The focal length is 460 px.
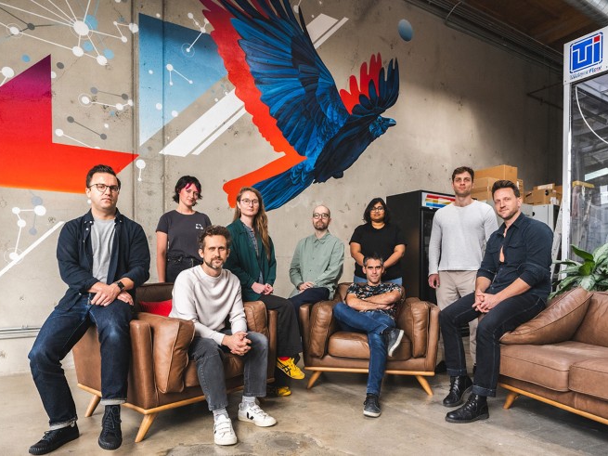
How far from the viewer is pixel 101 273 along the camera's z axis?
8.14ft

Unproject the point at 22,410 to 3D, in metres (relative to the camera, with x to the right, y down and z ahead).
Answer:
(-1.67, 1.09, 2.75)

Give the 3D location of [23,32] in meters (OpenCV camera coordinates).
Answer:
(-2.20, -1.54, 3.62)

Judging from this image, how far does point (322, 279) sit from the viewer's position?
143 inches

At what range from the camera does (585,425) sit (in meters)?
2.54

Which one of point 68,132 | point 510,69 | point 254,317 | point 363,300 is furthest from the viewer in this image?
point 510,69

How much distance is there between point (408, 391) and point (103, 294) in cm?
207

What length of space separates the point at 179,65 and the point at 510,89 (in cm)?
572

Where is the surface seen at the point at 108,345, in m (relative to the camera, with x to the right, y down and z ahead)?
(-0.95, 0.57, 2.23)

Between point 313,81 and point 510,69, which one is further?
point 510,69

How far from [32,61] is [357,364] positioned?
11.2 feet

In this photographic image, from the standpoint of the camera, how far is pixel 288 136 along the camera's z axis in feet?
16.6

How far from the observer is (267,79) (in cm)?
487

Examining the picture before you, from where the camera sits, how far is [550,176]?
837cm

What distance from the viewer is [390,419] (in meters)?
2.62

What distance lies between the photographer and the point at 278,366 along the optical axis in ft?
9.97

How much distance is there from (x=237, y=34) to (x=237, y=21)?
130 millimetres

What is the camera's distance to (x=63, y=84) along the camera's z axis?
3.77 m

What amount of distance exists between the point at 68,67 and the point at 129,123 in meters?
0.63

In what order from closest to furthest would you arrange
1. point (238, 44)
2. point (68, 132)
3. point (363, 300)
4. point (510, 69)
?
1. point (363, 300)
2. point (68, 132)
3. point (238, 44)
4. point (510, 69)

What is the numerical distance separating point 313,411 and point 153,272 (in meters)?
2.12

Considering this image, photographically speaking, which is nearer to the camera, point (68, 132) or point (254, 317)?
point (254, 317)
